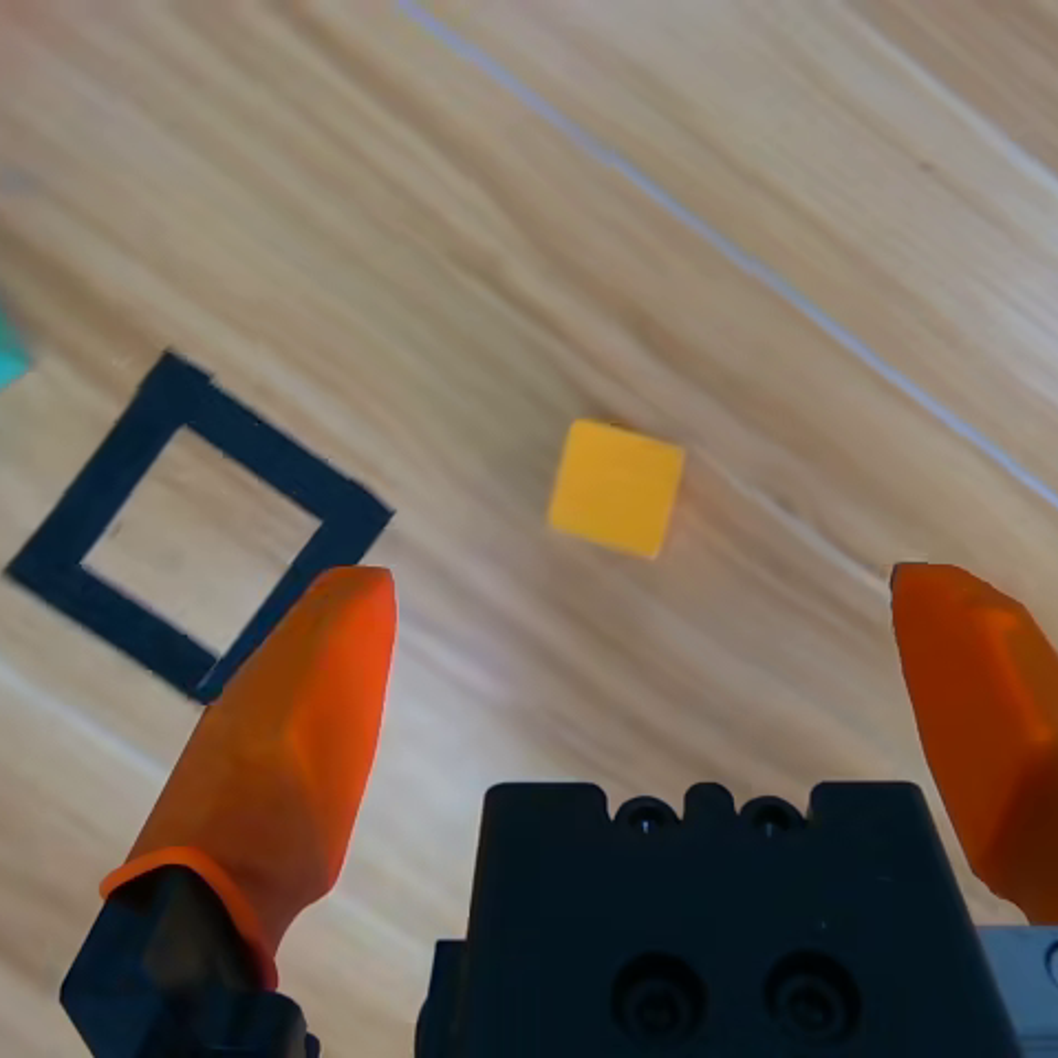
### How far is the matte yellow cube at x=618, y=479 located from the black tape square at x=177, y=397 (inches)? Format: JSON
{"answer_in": 6.6}

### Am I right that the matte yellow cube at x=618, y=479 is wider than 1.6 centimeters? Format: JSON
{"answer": true}

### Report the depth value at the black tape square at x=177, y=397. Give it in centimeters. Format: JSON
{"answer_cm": 31.5}

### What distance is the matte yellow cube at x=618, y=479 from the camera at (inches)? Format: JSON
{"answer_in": 11.3}

